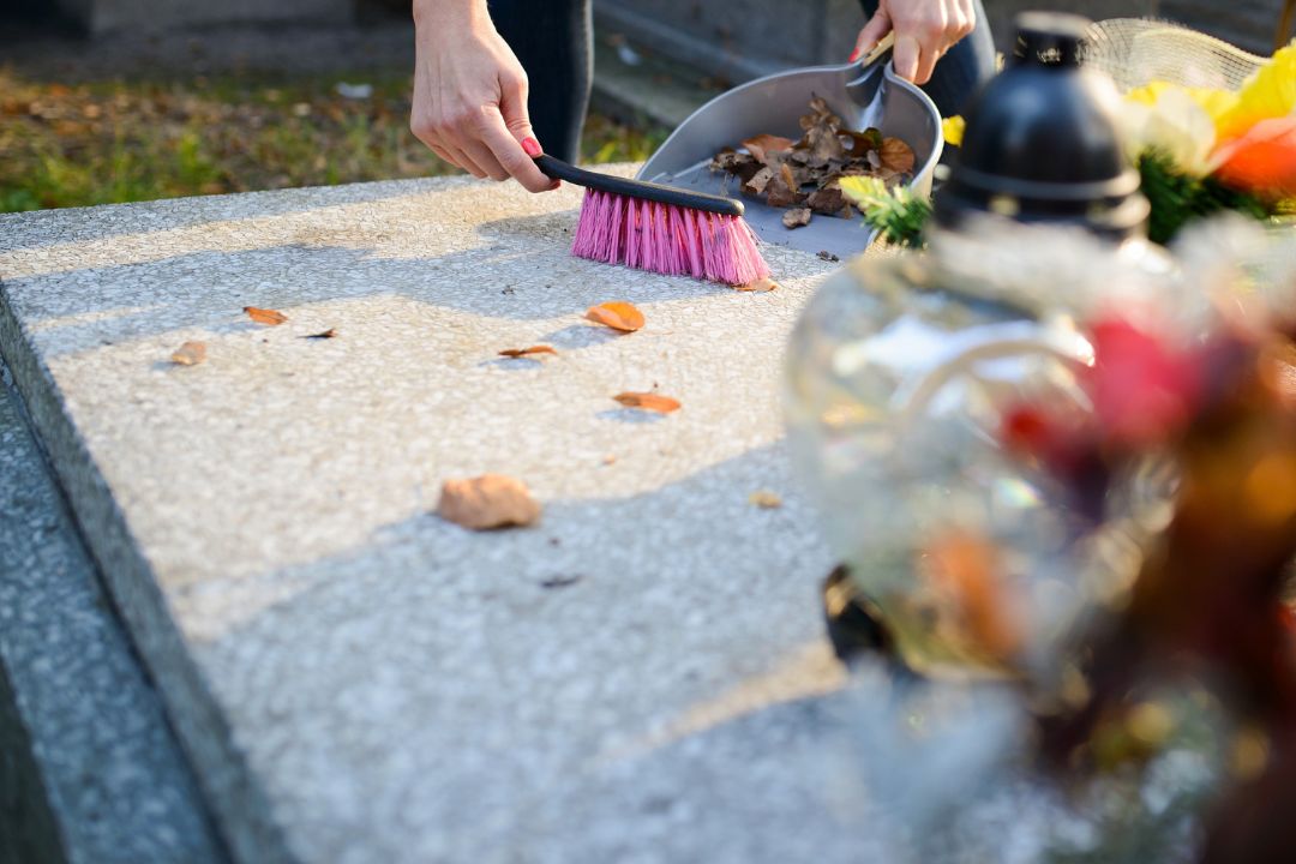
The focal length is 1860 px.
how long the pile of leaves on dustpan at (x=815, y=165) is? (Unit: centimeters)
14 cm.

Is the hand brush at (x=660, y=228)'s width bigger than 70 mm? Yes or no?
No.

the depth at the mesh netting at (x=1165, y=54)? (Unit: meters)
1.02 m.

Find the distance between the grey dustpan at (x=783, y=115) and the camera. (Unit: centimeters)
140 cm.

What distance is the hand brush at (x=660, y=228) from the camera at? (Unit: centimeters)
121 cm.

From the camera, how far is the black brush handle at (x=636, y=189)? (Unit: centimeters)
121 cm.

